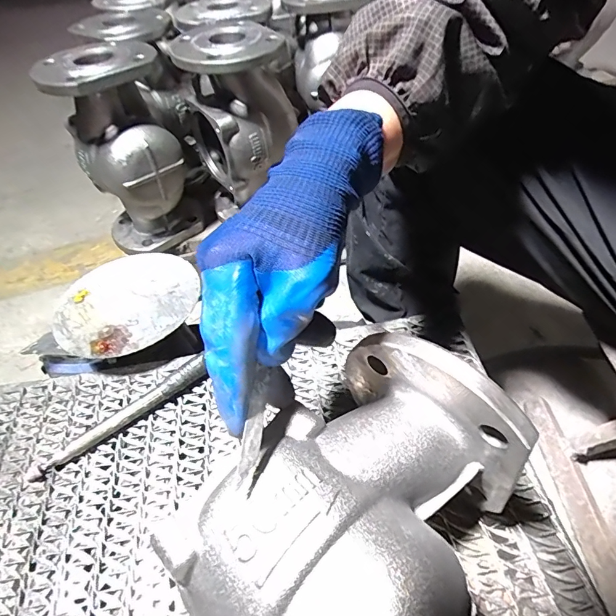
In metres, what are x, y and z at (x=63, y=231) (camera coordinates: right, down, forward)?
(-0.586, -0.182, 1.010)

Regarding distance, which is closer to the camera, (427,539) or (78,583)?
(427,539)

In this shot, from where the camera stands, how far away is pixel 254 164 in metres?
0.665

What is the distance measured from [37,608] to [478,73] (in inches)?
19.67

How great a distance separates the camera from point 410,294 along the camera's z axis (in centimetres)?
51.8

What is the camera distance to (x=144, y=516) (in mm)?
373

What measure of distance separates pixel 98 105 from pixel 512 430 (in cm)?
59.7

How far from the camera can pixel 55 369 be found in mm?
556

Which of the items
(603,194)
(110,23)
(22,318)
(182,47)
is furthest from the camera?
(22,318)

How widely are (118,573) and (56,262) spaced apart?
0.780m

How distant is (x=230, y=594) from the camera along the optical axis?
212mm

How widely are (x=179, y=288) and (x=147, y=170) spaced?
0.217 m

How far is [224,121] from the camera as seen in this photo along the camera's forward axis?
0.607m

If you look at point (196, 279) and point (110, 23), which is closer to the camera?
point (196, 279)

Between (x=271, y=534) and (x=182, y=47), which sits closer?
(x=271, y=534)

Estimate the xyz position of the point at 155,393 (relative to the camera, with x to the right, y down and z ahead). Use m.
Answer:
(-0.157, 0.088, 0.435)

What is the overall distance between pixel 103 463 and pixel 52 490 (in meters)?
0.048

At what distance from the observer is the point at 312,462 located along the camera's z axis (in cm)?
24.6

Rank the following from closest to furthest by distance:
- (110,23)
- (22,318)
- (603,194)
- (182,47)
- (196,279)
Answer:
(603,194)
(196,279)
(182,47)
(110,23)
(22,318)

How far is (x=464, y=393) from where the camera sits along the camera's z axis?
252 mm

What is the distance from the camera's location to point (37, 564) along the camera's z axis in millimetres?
350

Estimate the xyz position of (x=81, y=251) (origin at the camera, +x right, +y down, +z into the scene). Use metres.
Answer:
(-0.515, -0.130, 0.961)

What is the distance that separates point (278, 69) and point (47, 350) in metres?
0.689
